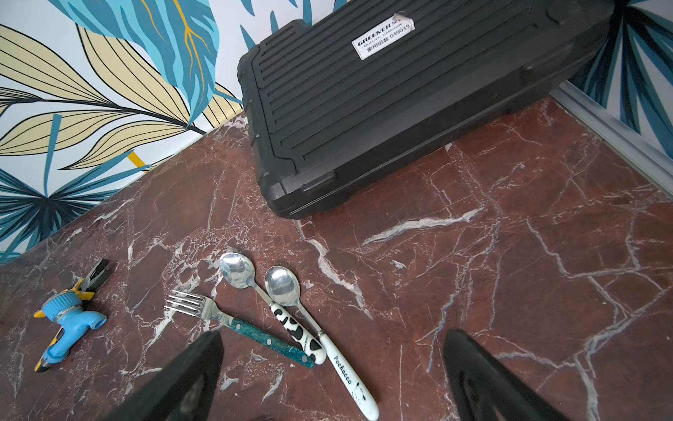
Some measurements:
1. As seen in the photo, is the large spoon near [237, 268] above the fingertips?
yes
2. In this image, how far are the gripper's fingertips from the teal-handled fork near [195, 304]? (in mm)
310 mm
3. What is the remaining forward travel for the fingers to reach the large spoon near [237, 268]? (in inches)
6.8 in
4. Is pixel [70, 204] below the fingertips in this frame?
no
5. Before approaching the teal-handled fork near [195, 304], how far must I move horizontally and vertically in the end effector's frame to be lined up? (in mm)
left by 191 mm, down by 172 mm
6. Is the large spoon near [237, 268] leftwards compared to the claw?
yes
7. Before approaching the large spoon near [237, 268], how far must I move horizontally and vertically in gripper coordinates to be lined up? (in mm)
left by 121 mm, down by 111 mm
